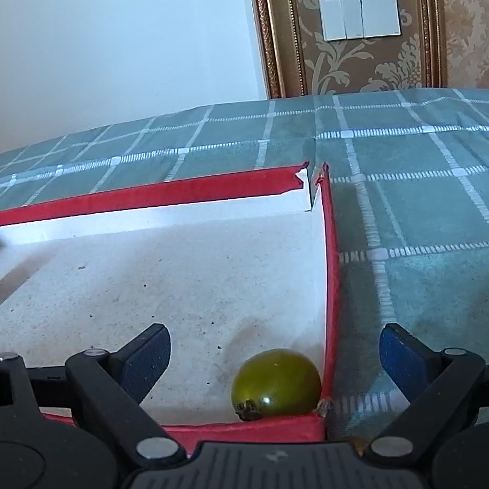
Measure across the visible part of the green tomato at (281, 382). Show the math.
Physical size ≈ 3.4 cm
Edges: (231, 388), (320, 378)
Size in the image = sqrt((320 - 231)^2 + (388 - 378)^2) = 90 px
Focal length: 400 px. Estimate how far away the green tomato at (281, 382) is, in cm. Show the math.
Distance from the camera = focal length * physical size / size in the image = 400 * 3.4 / 90 = 15.1 cm
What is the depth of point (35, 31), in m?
0.66
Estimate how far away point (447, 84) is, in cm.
86.9
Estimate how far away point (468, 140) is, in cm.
36.5
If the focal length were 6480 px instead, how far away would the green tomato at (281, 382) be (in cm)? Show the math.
Distance from the camera = focal length * physical size / size in the image = 6480 * 3.4 / 90 = 244.8 cm
